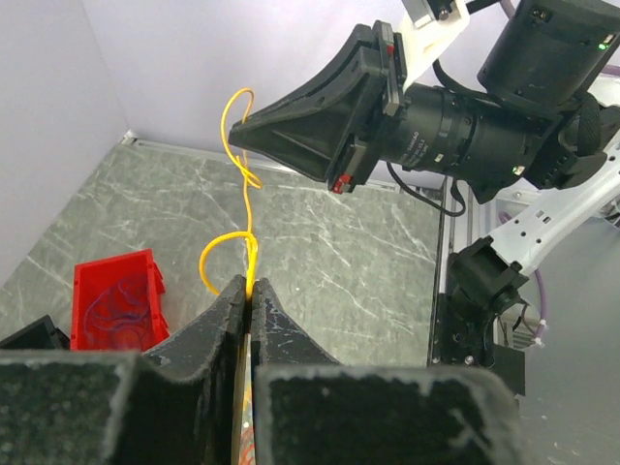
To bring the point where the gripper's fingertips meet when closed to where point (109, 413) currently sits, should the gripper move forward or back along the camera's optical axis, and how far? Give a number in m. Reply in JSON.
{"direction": "back", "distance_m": 0.117}

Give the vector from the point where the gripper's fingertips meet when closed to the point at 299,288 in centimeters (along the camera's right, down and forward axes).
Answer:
(0.3, 7.3, 54.2)

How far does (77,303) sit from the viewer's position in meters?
0.569

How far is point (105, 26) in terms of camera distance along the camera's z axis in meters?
0.752

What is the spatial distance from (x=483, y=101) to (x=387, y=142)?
0.240 ft

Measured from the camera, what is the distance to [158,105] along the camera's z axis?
870 millimetres

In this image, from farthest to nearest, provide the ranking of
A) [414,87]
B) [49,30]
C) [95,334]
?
1. [49,30]
2. [95,334]
3. [414,87]

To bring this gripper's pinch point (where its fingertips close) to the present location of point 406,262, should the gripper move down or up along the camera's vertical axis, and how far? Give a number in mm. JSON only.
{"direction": "down", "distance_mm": 32}

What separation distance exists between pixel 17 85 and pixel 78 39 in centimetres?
16.5

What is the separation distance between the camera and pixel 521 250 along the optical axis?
1.759ft

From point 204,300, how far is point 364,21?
1.663ft

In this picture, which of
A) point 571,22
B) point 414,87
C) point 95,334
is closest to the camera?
point 571,22

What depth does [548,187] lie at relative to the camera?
1.072 ft

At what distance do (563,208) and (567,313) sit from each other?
0.792 ft

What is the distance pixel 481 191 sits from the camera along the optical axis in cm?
32.4

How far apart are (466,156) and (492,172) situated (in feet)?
0.086

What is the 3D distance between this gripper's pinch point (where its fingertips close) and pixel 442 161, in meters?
0.199

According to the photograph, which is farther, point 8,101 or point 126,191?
point 126,191

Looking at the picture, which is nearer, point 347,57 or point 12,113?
point 347,57

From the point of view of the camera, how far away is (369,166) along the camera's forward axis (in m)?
0.294

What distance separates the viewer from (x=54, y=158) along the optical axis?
0.737 metres

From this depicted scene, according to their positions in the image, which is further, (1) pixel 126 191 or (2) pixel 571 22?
(1) pixel 126 191

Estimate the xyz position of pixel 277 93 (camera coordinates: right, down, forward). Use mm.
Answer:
(-62, -262, 788)

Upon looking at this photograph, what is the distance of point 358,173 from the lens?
0.300 m

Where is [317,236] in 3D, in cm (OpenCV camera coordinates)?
(1.1, 0.8, 75.6)

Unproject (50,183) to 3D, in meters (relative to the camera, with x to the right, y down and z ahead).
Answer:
(-0.488, -0.092, 0.741)

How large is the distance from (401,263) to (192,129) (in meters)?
0.527
